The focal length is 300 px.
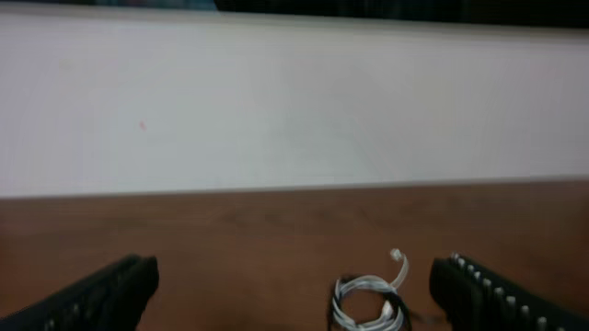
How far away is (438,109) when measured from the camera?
68.2 centimetres

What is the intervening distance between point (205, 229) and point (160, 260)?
0.102 m

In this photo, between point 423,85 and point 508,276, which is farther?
point 423,85

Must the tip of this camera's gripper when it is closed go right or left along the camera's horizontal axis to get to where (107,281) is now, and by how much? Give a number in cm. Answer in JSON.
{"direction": "left", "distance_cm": 4.6}

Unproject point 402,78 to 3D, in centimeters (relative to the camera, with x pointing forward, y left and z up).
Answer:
(63.3, -22.5, 18.5)

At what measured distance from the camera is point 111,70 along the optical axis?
1.800ft

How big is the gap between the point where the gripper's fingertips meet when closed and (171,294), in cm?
45.3

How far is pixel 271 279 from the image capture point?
50.1 cm

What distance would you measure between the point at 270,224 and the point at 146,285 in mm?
534

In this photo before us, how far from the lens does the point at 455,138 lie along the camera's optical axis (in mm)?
727

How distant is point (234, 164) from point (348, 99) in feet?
0.947

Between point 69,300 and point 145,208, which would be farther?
point 145,208

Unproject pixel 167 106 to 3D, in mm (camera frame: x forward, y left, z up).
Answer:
(593, 258, 119)

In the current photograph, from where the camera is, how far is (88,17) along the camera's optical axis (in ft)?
1.657

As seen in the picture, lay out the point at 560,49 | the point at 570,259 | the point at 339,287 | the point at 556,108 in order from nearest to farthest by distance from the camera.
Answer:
the point at 339,287, the point at 570,259, the point at 560,49, the point at 556,108

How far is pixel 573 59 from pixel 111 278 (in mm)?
939

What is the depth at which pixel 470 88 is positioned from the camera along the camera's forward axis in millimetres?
668

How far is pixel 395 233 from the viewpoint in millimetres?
613

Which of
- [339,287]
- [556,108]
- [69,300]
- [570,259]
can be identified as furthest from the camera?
[556,108]

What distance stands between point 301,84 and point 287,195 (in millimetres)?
259

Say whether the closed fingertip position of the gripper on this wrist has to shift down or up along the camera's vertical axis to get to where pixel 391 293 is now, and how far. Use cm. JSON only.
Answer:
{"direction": "down", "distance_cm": 17.2}

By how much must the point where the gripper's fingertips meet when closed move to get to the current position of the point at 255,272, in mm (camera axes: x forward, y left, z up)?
(417, 70, -150)

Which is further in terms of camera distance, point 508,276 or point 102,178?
point 102,178

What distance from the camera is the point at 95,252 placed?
1.738 ft

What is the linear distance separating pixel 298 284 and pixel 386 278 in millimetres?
155

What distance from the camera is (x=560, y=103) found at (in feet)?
2.364

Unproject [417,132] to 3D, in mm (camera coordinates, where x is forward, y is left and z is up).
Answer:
(704, -285, 78)
